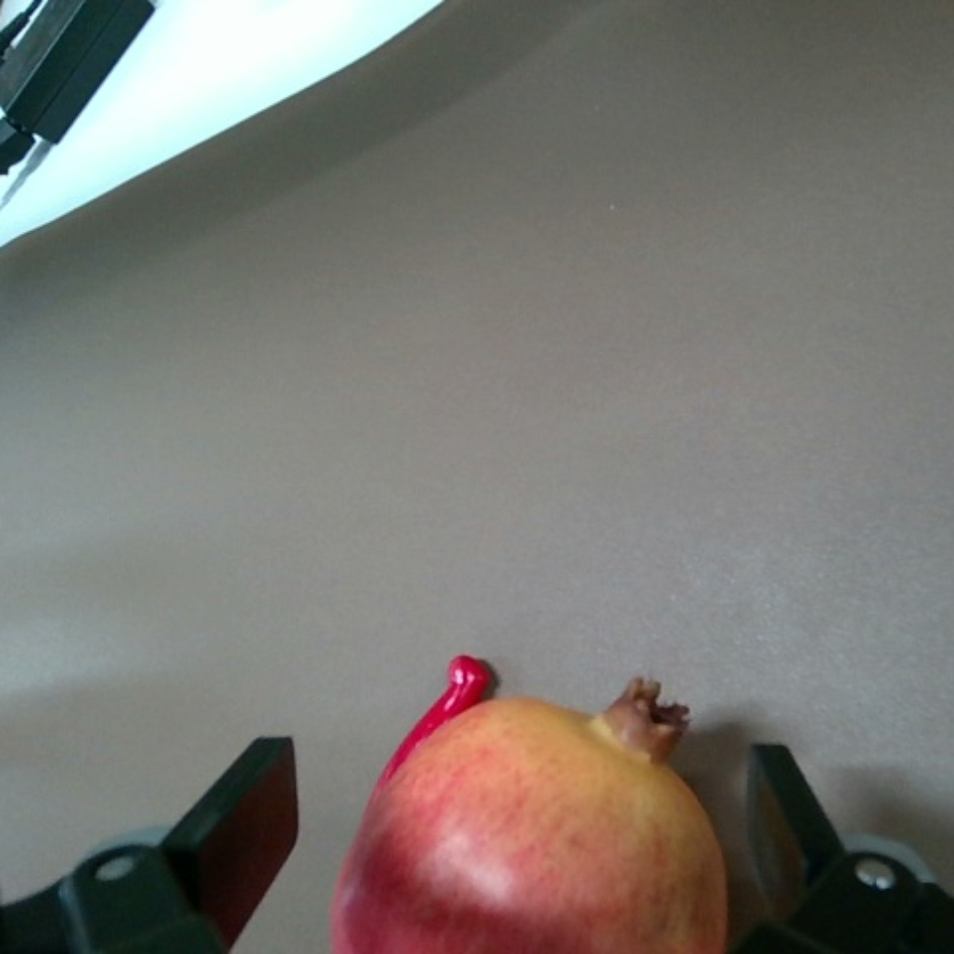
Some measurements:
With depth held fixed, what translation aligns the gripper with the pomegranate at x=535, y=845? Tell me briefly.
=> Shift it 0.3 centimeters to the right and 0.1 centimeters down.
